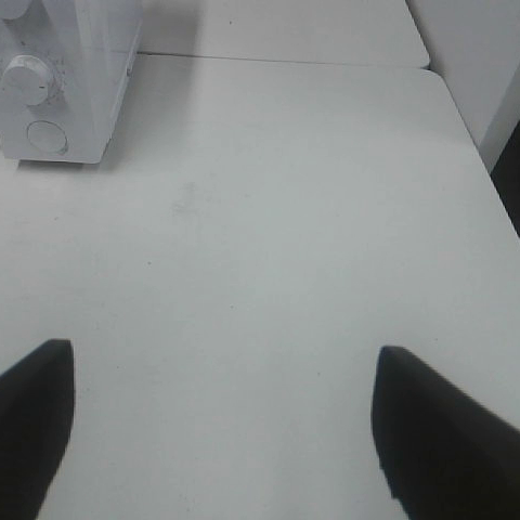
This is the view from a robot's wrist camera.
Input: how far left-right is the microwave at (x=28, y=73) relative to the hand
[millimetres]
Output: left: 154 mm
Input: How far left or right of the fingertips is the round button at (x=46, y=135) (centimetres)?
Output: left: 16.1 cm
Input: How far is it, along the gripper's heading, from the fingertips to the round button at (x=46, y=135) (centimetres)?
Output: 40.5 cm
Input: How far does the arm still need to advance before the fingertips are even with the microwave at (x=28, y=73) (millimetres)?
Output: 360 mm
